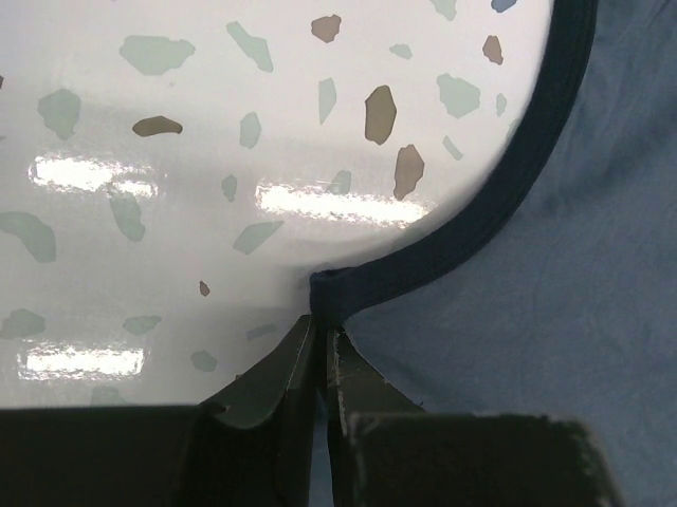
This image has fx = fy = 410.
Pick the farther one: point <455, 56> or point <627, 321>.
point <627, 321>
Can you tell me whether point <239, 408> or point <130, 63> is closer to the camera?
point <239, 408>
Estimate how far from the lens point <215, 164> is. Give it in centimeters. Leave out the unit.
13.5
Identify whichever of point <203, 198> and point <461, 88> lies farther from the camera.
point <461, 88>
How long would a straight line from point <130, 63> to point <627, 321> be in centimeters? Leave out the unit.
22.6
